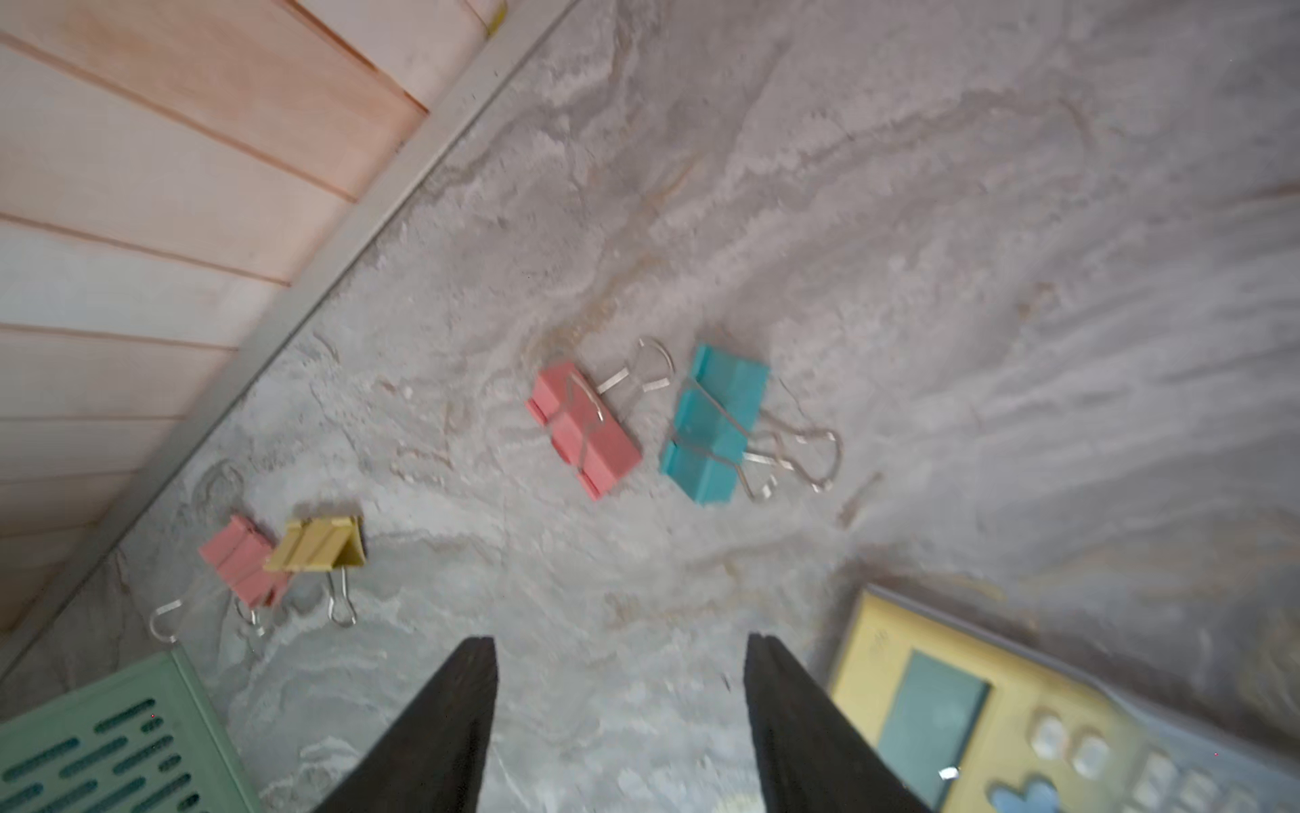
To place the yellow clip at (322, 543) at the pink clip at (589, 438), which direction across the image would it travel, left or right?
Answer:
right
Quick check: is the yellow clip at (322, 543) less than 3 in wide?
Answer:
Yep.
